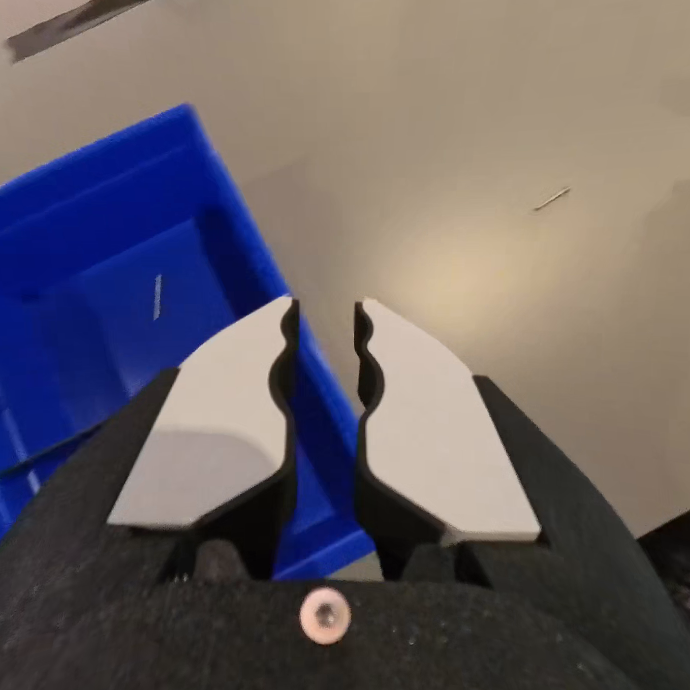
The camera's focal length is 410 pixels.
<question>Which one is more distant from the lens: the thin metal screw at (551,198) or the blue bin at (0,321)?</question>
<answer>I'd go with the thin metal screw.</answer>
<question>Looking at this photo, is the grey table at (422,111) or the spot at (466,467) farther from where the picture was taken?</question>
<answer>It would be the grey table at (422,111).</answer>
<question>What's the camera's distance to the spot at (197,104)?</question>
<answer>Looks like 0.341 m.</answer>
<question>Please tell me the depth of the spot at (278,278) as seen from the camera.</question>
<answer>Roughly 0.224 m from the viewpoint.</answer>
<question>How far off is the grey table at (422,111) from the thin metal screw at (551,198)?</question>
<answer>Best guess: 0.131 m.</answer>
